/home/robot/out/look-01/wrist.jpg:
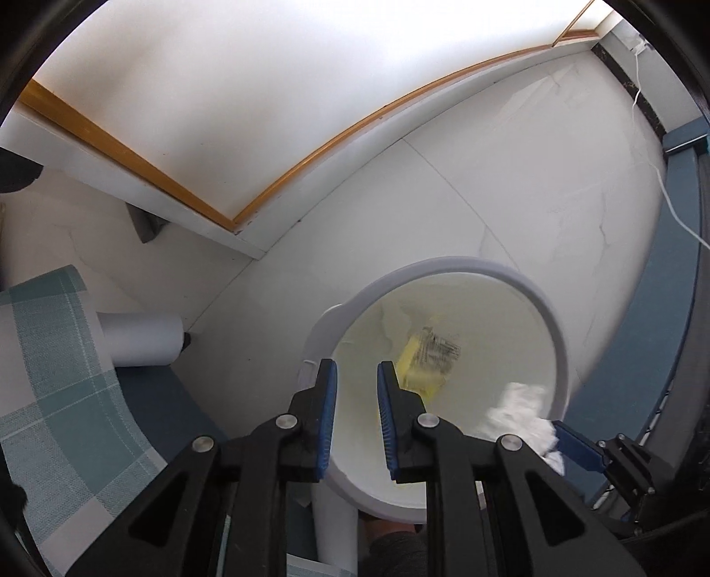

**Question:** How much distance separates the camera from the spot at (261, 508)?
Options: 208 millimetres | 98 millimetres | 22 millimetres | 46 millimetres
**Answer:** 46 millimetres

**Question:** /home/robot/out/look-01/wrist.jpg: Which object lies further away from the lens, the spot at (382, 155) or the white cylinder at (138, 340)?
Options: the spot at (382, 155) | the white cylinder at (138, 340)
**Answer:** the spot at (382, 155)

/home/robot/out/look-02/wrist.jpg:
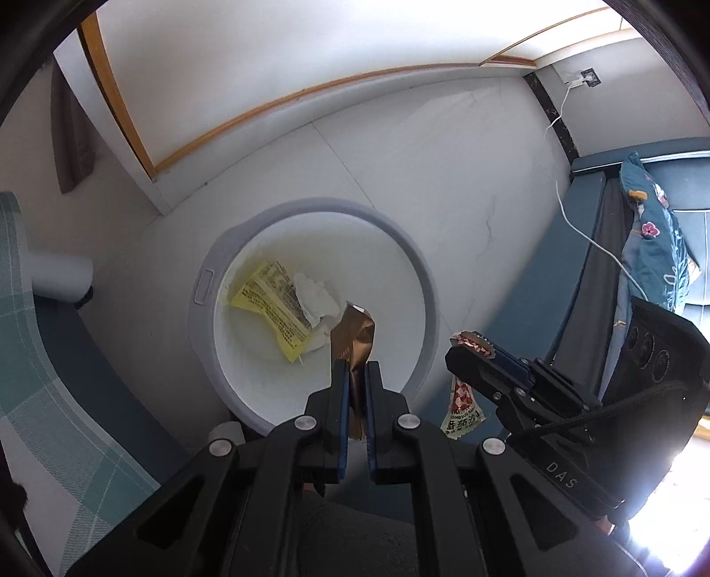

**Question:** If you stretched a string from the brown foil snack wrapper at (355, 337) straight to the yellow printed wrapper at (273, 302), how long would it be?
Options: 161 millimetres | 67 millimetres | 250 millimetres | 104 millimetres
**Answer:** 250 millimetres

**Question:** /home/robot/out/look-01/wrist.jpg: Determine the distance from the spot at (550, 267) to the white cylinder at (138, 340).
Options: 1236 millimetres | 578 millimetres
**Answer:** 578 millimetres

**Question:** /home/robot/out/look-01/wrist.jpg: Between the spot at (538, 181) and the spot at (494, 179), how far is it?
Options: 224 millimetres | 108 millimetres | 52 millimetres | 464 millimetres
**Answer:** 108 millimetres

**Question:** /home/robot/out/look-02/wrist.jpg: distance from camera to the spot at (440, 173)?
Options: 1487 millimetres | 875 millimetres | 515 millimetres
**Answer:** 515 millimetres

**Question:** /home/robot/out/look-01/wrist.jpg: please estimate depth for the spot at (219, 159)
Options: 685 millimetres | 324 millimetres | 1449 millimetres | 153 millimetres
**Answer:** 153 millimetres

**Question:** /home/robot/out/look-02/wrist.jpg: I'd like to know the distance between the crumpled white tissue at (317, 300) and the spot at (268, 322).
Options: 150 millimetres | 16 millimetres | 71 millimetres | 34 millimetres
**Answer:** 71 millimetres

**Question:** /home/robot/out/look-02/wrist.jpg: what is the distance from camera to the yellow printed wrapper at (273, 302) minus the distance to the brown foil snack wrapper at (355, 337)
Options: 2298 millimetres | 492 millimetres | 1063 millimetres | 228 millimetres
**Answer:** 228 millimetres

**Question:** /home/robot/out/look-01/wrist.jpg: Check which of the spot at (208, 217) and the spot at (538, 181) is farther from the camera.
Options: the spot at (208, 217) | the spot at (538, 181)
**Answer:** the spot at (538, 181)

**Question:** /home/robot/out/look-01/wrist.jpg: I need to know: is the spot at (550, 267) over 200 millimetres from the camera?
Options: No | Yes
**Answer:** Yes

